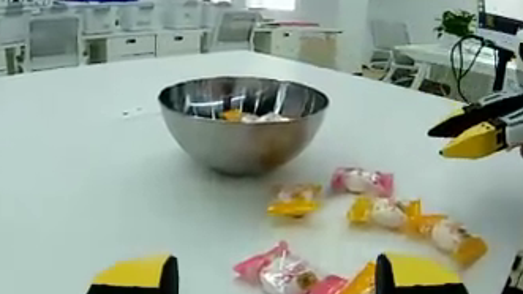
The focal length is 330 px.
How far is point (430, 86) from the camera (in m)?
2.528
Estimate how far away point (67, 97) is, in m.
0.638
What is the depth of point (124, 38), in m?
2.291
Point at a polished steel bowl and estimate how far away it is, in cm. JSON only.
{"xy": [195, 105], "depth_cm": 41.9}
